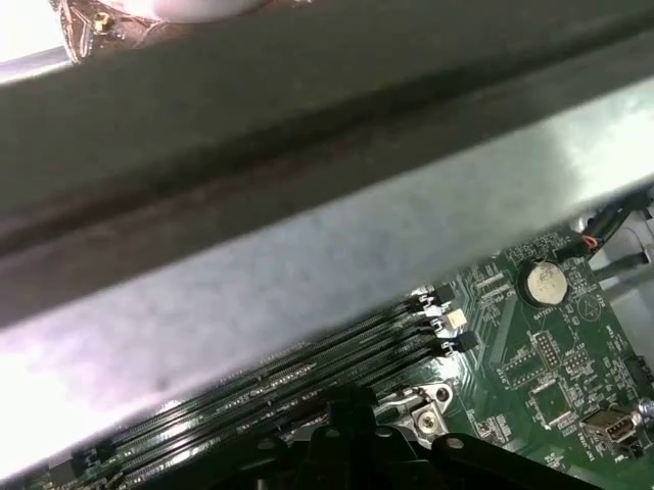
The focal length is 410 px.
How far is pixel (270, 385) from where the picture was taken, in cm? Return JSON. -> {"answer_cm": 16.3}
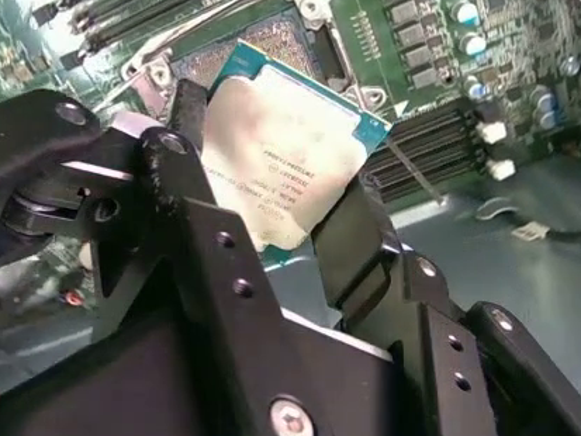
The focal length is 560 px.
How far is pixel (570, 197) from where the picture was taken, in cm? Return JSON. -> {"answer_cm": 25.5}
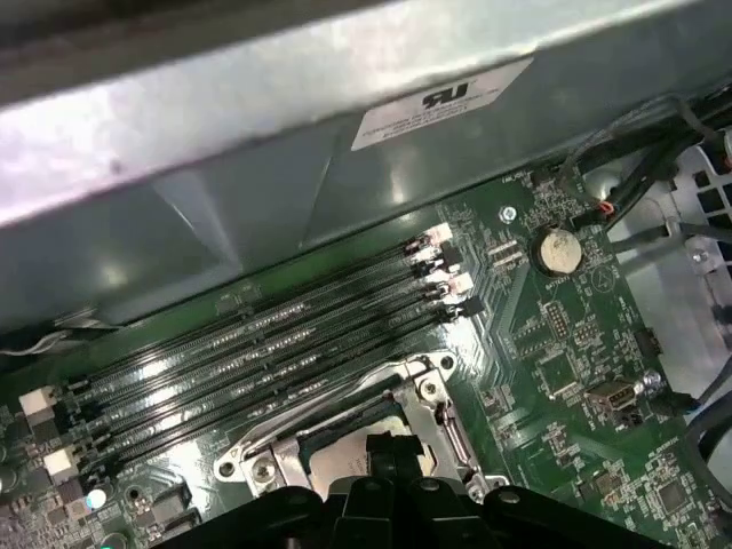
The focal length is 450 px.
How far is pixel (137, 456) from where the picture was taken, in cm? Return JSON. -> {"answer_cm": 16.2}
